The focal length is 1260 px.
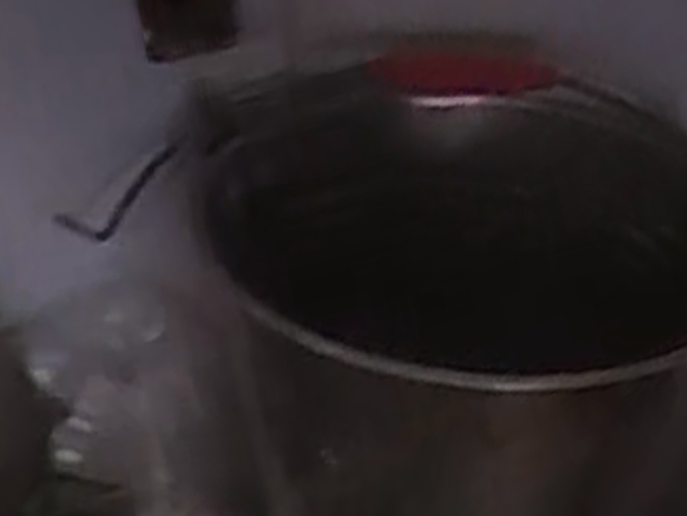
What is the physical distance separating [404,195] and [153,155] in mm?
139

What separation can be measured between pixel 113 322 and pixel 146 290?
0.022 metres

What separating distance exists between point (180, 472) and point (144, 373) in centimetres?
5.3

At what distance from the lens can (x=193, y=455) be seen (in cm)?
58.4

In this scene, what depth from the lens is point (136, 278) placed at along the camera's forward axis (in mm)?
606

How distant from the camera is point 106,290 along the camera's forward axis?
1.997 ft

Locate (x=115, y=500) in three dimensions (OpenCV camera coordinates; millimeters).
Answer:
(-112, 119, 617)

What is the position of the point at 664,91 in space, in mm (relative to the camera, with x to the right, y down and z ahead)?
(158, -81, 615)

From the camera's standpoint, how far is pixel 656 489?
0.534 meters

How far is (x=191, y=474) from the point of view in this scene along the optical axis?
0.594m

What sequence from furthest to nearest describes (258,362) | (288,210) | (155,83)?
(288,210) > (155,83) > (258,362)

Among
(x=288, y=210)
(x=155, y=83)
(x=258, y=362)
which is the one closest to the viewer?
(x=258, y=362)

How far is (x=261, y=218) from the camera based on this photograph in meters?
0.593

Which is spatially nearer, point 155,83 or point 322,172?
point 155,83

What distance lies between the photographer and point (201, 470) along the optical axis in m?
0.590

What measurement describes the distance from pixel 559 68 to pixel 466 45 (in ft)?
0.169

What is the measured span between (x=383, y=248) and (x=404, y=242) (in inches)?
0.46

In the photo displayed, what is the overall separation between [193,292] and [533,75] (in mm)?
197

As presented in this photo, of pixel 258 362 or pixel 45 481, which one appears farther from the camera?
pixel 45 481

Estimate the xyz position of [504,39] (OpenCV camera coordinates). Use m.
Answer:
(0.075, -0.102, 0.586)

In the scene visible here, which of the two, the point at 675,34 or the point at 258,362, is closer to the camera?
the point at 258,362

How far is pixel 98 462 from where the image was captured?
60.7 centimetres

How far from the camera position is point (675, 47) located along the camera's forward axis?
0.601 meters
